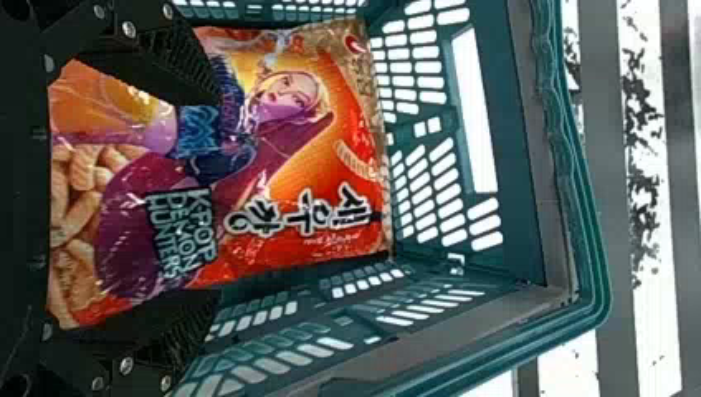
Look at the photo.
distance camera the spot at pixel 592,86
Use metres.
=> 1.69m.
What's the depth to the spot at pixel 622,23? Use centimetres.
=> 181cm.
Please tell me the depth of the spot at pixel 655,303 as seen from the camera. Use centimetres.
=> 187cm.
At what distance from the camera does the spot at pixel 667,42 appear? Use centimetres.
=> 200cm.
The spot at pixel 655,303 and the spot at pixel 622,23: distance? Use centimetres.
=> 146cm.
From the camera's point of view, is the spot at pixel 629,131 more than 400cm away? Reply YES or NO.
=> NO.
